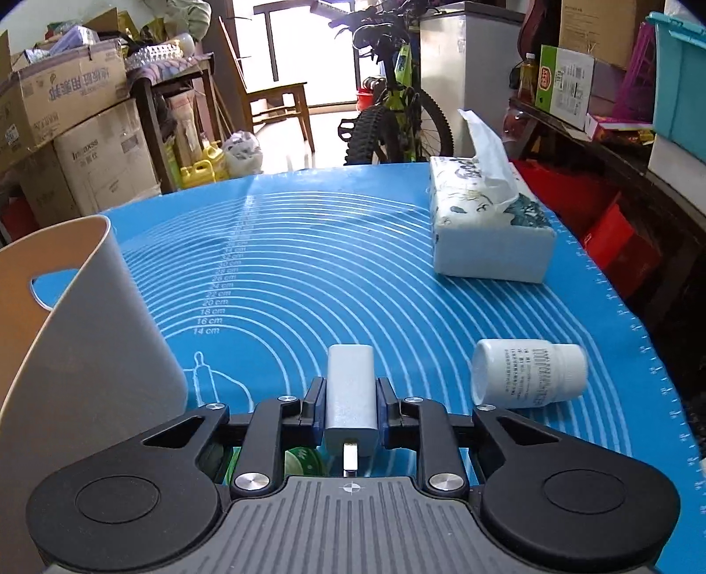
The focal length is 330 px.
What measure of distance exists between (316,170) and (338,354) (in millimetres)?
346

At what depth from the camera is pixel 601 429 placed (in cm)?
14.6

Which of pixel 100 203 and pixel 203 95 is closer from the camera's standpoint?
pixel 100 203

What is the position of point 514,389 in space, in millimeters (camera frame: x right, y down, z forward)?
(79, 39, 144)

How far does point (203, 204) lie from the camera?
0.38 meters

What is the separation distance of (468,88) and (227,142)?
4.000 feet

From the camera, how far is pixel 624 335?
19.0 cm

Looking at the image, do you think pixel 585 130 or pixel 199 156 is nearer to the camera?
pixel 585 130

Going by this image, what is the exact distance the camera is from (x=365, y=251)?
0.28 m

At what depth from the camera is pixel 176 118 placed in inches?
43.39

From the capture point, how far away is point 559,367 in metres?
0.14

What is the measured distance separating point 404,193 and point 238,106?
1785 mm

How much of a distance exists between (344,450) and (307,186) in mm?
337

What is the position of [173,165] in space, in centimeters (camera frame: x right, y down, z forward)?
(-73.2, -59.4, 111.6)

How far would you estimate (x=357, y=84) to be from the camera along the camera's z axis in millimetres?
2497

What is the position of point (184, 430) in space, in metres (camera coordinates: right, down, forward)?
(-0.045, 0.032, 0.077)

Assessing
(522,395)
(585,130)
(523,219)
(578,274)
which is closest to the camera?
(522,395)

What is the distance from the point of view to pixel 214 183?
42.0 cm

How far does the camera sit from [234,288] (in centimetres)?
25.5

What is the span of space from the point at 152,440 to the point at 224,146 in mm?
1798

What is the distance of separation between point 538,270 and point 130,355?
265 mm

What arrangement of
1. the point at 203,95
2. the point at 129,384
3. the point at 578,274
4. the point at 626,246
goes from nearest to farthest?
the point at 129,384
the point at 578,274
the point at 626,246
the point at 203,95

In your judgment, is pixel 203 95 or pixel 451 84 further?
pixel 203 95
